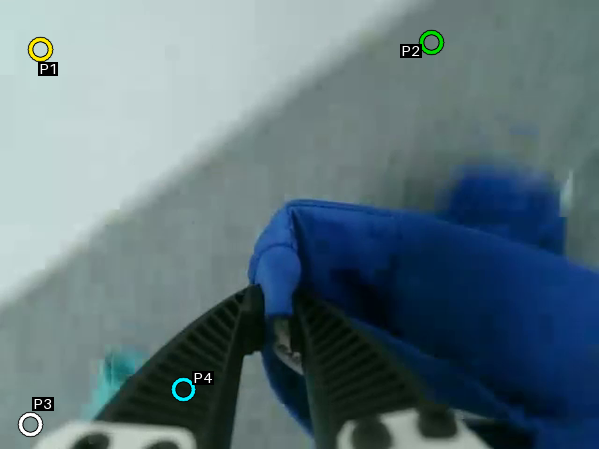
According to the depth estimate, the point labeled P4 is 8.7 centimeters from the camera.
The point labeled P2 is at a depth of 39.5 centimeters.
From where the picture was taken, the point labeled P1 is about 32.1 centimeters away.
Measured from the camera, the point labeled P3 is 38.2 centimeters away.
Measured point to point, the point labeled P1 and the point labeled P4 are 33.5 centimeters apart.
